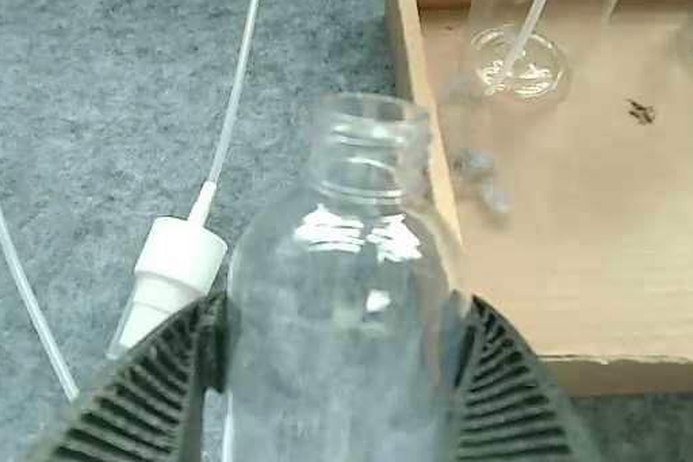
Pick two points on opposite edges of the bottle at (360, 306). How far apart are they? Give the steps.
Real size ≈ 4.3 cm
Opposite edges: (229, 302), (466, 311)
Size in the image = √((466 − 229)² + (311 − 302)²) = 237 px
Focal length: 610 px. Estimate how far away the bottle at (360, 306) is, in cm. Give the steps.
Depth = focal length × real size ÷ size in the image = 610 × 4.3 ÷ 237 = 11.1 cm
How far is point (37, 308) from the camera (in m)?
0.185
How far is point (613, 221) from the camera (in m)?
0.190
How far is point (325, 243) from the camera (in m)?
0.103
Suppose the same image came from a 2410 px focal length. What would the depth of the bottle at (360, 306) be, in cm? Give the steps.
Depth = focal length × real size ÷ size in the image = 2410 × 4.3 ÷ 237 = 43.7 cm
